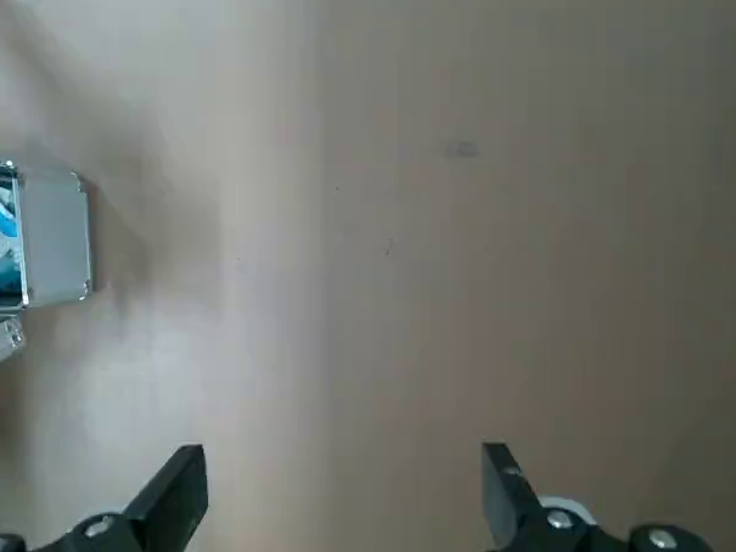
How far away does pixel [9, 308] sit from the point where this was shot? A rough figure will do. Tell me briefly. I'd say 496 millimetres.
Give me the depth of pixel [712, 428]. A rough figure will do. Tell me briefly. It's 589 millimetres away.
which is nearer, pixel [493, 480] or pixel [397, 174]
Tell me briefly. Pixel [493, 480] sits closer.
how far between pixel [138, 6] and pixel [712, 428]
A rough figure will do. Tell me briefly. Roughly 898 millimetres.
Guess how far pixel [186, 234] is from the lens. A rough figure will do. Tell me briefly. Estimated at 611 millimetres.
